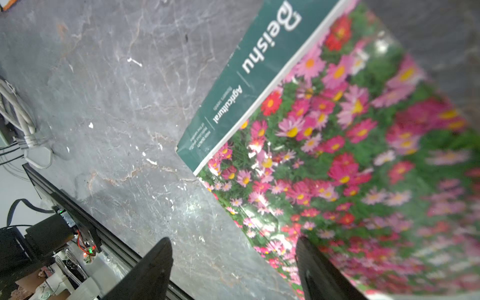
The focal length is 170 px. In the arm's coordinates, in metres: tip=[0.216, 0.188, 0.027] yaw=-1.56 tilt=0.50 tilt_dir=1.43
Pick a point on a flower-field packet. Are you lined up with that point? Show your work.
Flower-field packet: pixel (337, 143)
Spot straight below the gripper: (248, 224)
Gap right in the image ≈ 0.039 m
Gap up in the image ≈ 0.060 m
Image right, in the arm's axes = (cos(yaw), sin(yaw)) = (cos(-1.56), sin(-1.56)) = (0.011, -1.000)
Image up, in the arm's axes = (-sin(yaw), cos(yaw)) = (1.000, 0.011)
Move = gap right * image right + gap up * image up = 0.039 * (0.011, -1.000) + 0.060 * (1.000, 0.011) = (0.060, -0.038) m
Goal = tip + move = (0.216, 0.188) + (0.060, -0.038) = (0.276, 0.150) m
Distance to move = sqrt(0.060^2 + (-0.038)^2) = 0.071 m
Lined up (within 0.02 m)? 0.071 >= 0.02, so no
